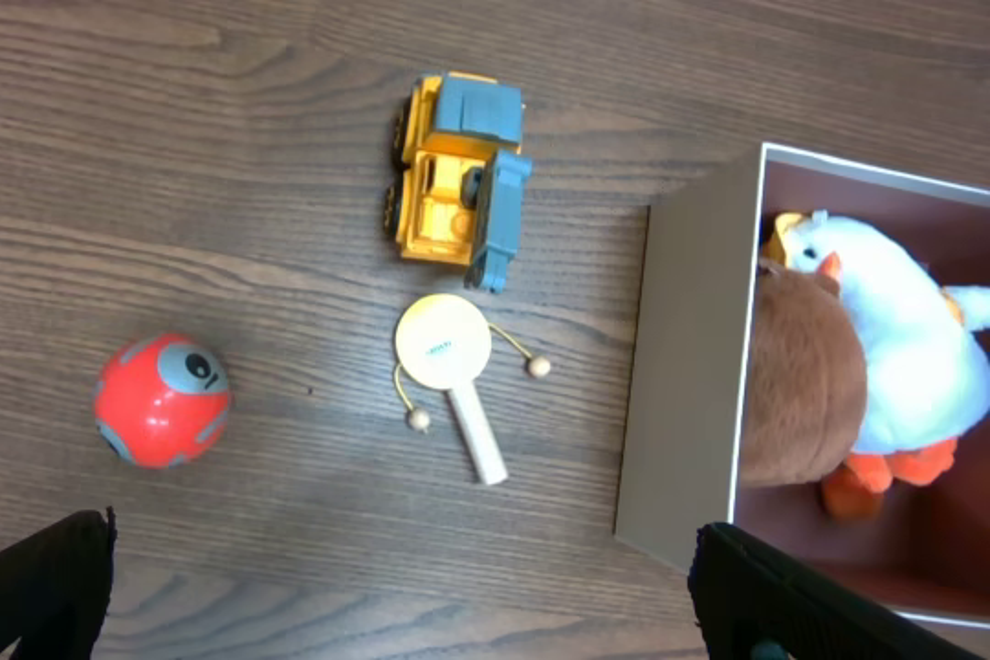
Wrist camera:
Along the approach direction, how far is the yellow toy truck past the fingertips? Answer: 200 millimetres
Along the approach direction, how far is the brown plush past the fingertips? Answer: 154 millimetres
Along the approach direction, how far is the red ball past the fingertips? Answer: 138 millimetres
